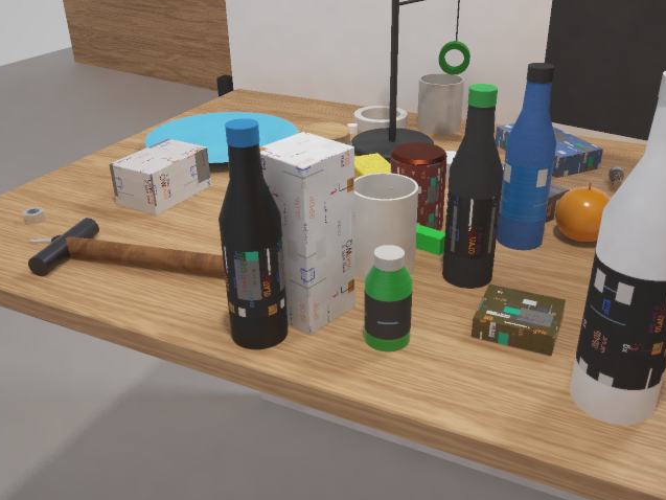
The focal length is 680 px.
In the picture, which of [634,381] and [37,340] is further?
[37,340]

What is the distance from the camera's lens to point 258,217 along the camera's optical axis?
2.092ft

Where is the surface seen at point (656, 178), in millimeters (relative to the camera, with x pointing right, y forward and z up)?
(244, 504, 54)

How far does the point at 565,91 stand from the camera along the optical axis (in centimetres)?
94.3

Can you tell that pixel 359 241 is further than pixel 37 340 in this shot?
No

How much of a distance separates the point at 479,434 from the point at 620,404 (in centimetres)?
12.6

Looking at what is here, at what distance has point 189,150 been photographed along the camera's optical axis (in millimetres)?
1032

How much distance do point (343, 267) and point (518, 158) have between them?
0.878 ft

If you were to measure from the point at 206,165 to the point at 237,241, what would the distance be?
438 mm

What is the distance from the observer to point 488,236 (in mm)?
768

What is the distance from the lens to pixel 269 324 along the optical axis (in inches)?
27.28

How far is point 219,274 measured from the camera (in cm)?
82.5

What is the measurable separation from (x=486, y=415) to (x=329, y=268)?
217mm

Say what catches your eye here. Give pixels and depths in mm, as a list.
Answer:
- box (160,176): 972 mm
- nut (33,216): 962 mm
- hammer (119,253): 850 mm

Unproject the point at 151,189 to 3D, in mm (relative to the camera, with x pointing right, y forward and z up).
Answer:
(-255, 965, 84)

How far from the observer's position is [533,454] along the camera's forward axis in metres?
0.568

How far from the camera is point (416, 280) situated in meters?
0.815
